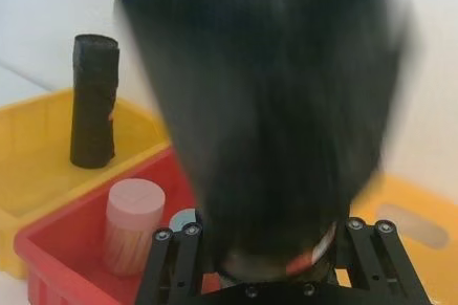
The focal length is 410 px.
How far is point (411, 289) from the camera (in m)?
0.125
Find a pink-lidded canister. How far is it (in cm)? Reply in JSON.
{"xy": [134, 209], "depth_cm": 35.3}
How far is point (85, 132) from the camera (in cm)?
48.6
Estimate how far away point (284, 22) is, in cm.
8.9
